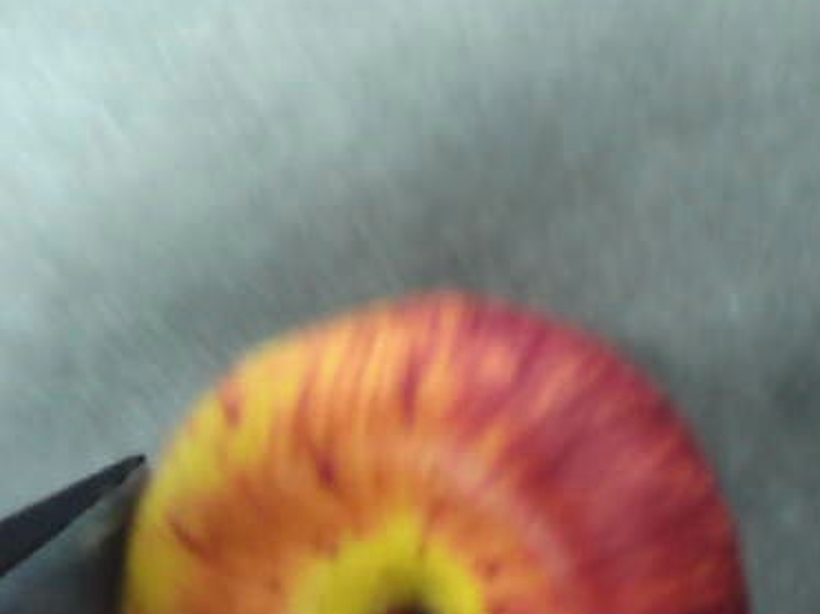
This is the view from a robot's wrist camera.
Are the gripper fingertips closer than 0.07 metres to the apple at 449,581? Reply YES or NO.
YES.
